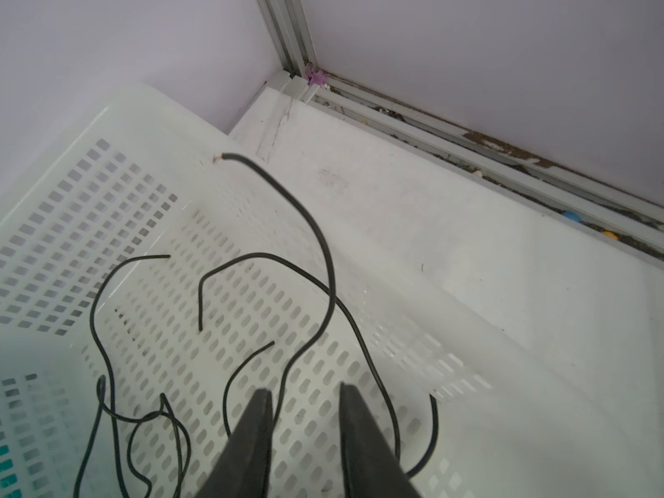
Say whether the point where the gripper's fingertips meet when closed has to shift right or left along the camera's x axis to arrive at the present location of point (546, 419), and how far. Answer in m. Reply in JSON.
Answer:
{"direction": "right", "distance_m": 0.077}

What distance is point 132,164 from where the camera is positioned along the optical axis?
0.725 ft

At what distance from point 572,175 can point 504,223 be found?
0.09 m

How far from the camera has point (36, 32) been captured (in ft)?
0.54

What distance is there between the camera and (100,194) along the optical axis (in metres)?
0.21

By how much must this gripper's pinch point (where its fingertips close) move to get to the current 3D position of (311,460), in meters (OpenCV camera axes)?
(-0.003, 0.083, 0.093)

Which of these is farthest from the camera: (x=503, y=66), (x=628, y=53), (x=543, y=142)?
(x=543, y=142)

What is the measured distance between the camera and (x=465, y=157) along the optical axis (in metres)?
0.26

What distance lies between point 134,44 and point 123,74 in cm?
2.5

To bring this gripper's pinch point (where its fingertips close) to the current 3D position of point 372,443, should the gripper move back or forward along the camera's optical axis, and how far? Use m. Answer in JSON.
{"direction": "back", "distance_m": 0.025}

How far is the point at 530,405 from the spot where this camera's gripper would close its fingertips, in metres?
0.07

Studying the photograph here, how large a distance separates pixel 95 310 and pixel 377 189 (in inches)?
11.24

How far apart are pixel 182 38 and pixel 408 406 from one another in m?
0.33

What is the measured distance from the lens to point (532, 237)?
210mm

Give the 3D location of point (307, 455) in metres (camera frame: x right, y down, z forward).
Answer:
(-0.017, 0.129, 0.190)

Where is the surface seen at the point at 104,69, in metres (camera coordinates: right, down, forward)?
(-0.183, -0.135, 0.202)

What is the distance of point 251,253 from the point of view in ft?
0.77

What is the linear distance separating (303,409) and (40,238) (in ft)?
0.78

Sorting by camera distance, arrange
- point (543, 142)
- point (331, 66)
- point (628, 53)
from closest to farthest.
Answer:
1. point (628, 53)
2. point (543, 142)
3. point (331, 66)

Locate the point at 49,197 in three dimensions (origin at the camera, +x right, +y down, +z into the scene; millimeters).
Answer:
(-217, -37, 191)

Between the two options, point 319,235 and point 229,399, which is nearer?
point 319,235

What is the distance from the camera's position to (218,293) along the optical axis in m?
0.23

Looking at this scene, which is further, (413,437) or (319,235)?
(413,437)

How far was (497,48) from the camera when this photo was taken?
0.701 ft

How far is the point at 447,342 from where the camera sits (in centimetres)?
11.1

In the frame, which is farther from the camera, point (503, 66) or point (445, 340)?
point (503, 66)

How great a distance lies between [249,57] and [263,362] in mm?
300
